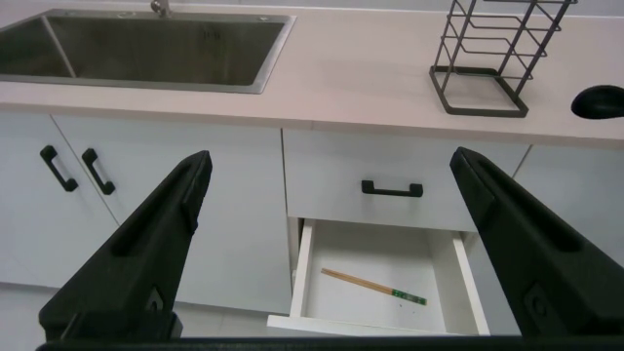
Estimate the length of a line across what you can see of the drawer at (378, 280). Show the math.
Physical size ≈ 31.8 cm
Opposite edges: (296, 274), (476, 289)
Size in the image = sqrt((476 - 296)^2 + (289 - 274)^2) = 181 px
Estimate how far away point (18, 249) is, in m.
0.79
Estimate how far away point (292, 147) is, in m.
0.50
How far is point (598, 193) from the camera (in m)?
0.51
